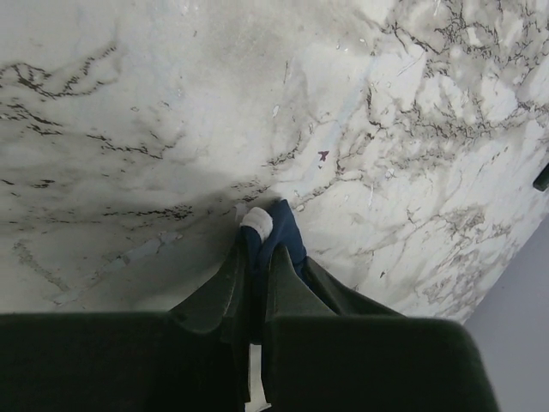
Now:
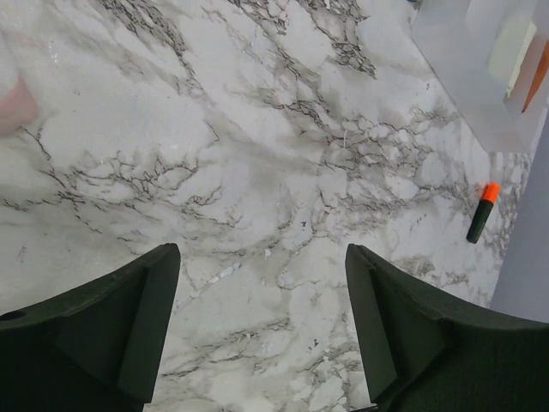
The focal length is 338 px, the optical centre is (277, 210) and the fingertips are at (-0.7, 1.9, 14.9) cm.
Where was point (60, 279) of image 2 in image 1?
out of view
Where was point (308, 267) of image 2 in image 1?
[315, 230]
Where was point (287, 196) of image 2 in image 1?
[300, 97]
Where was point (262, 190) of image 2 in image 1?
[241, 73]
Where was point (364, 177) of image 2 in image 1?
[453, 73]
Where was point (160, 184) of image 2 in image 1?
out of view
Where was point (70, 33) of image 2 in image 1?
out of view
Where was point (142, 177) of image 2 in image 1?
out of view
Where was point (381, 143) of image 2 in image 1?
[503, 8]
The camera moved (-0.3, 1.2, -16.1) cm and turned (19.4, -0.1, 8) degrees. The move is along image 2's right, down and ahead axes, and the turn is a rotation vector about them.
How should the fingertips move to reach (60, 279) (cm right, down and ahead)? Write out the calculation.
In image 1: out of view, so can't triangulate
Estimated depth ≈ 20.1 cm
Right of the camera ≈ -13.1 cm
Down from the camera ≈ 4.2 cm
Offset = (right, down, depth) − fingertips = (-13.1, 4.2, 20.1) − (-0.7, 1.9, 14.9) = (-12.4, 2.3, 5.2) cm
Between the fingers? no
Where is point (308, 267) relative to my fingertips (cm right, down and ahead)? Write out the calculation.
In image 1: (315, 230)
Lens distortion: small
Corrected for the turn = (315, 230) rotated by (-19.4, 0.1, -8) degrees = (330, 345)
Shift in y = 345 − 267 = 78 px
Pixels from centre = 345 − 210 = 135 px
Depth = (focal length × move down − pixels from centre × move ahead) ÷ shift = (338 × 1.2 − 135 × (-16.1)) ÷ 78 = (405.6 − (-2173.5)) ÷ 78 = 2579.1 ÷ 78 = 33.1 cm
Right of the camera = (x − centre x) × depth ÷ focal length = (308 − 277) × 33.1 ÷ 338 = 3.0 cm
Down from the camera = (y − centre y) × depth ÷ focal length = (267 − 210) × 33.1 ÷ 338 = 5.6 cm
Offset = (right, down, depth) − fingertips = (3.0, 5.6, 33.1) − (-0.7, 1.9, 14.9) = (3.7, 3.7, 18.2) cm
Between the fingers? no
